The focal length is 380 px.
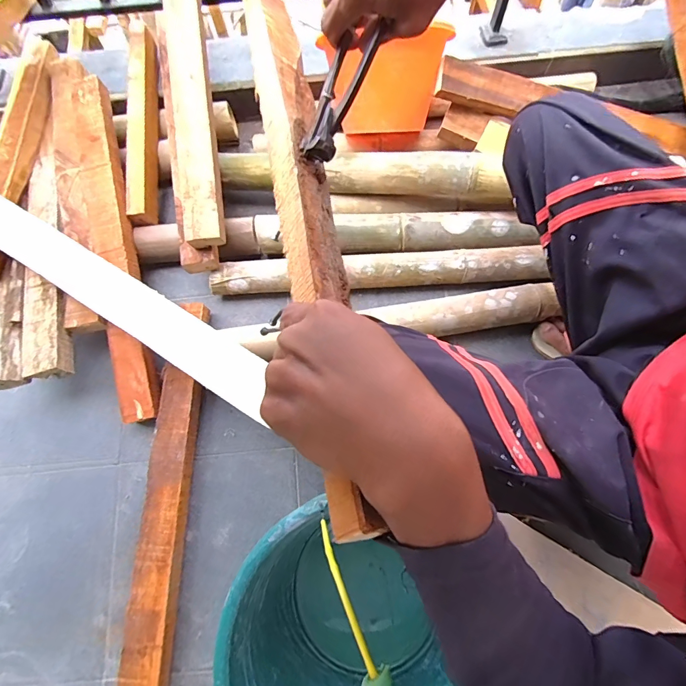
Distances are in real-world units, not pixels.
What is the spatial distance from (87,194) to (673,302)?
84.7 cm

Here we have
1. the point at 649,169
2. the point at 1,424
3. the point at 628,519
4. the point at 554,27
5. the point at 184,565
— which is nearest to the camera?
the point at 628,519

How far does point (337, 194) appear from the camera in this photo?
0.701 meters

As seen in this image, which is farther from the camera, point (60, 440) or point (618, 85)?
point (618, 85)

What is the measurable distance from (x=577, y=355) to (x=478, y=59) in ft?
2.251

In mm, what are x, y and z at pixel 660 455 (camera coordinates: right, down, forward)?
(268, 95, 323)

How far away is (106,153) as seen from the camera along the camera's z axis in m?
0.656

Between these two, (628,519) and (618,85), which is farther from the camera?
(618,85)

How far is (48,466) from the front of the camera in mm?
627

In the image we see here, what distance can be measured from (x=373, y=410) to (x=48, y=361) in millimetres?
620

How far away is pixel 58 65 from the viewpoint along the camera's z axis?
28.13 inches

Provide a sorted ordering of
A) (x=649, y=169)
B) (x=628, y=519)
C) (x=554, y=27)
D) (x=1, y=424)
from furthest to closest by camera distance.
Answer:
(x=554, y=27) > (x=1, y=424) > (x=649, y=169) > (x=628, y=519)

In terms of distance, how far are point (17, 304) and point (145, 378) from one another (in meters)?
0.230

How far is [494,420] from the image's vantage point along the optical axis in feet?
1.036

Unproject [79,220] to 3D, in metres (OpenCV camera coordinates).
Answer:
(-0.448, -0.210, 0.651)

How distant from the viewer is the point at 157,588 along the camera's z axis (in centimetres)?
54.3

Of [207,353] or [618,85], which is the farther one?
[618,85]

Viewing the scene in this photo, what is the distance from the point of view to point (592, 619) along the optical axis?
520mm

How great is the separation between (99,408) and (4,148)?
0.476 metres

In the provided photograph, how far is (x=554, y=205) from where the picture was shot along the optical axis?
447mm

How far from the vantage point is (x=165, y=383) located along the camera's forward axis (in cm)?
63.2

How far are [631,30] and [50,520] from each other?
1.418 m

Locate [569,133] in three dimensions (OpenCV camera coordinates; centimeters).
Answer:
(25.2, -23.3, 42.4)
